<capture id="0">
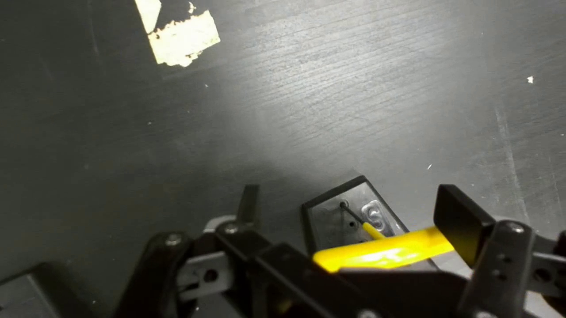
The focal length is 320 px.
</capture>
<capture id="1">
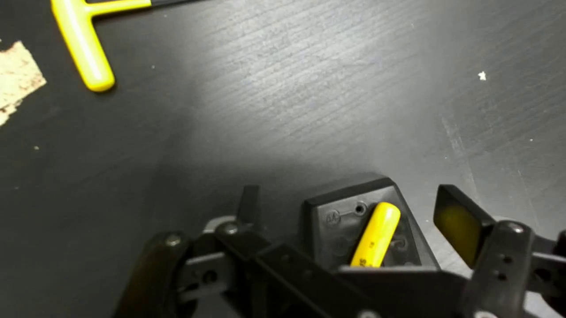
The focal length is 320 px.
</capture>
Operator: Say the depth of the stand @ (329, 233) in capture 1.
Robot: The z-distance from the camera to the stand @ (329, 233) in capture 1 is 184 mm.
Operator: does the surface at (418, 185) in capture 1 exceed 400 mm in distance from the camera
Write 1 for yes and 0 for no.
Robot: 0
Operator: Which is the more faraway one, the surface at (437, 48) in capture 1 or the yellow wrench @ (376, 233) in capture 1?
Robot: Comparing the yellow wrench @ (376, 233) in capture 1 and the surface at (437, 48) in capture 1, the more distant object is the surface at (437, 48) in capture 1.
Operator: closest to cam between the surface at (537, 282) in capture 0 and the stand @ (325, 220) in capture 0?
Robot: Between the surface at (537, 282) in capture 0 and the stand @ (325, 220) in capture 0, the one closer to the camera is the surface at (537, 282) in capture 0.
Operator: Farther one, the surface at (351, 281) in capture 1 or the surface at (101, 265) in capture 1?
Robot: Between the surface at (351, 281) in capture 1 and the surface at (101, 265) in capture 1, the object deeper in the scene is the surface at (101, 265) in capture 1.
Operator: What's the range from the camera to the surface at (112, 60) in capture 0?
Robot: The camera sees the surface at (112, 60) in capture 0 at a depth of 236 mm.
